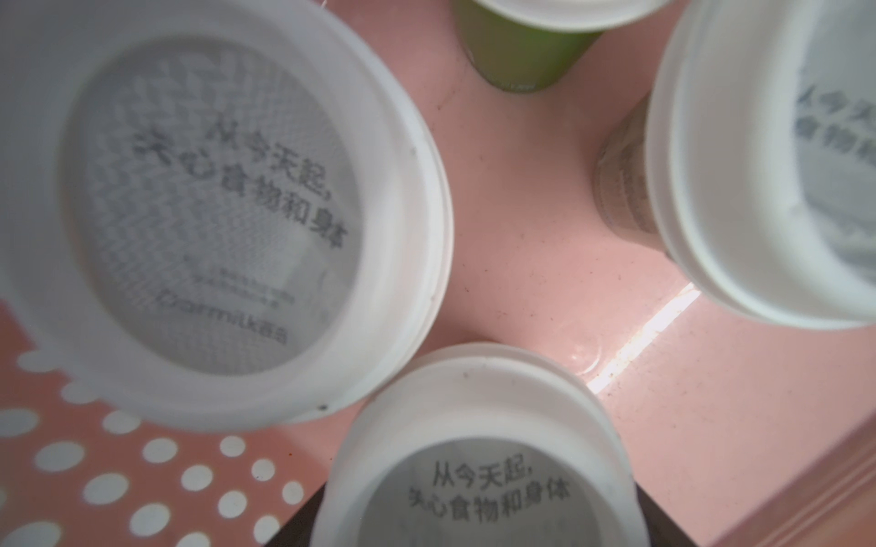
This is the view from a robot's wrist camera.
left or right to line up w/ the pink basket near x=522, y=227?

Right.

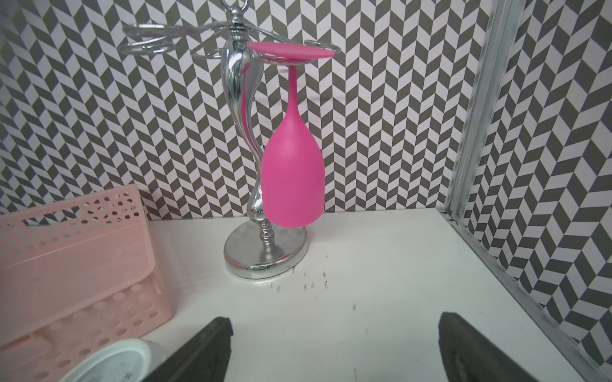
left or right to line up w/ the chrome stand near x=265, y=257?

Left.

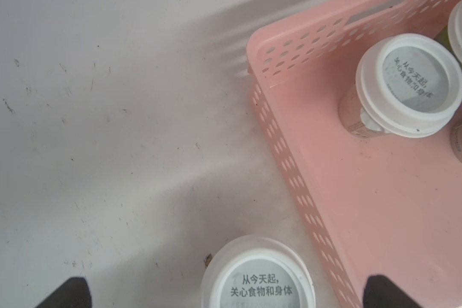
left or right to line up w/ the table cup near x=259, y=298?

Right.

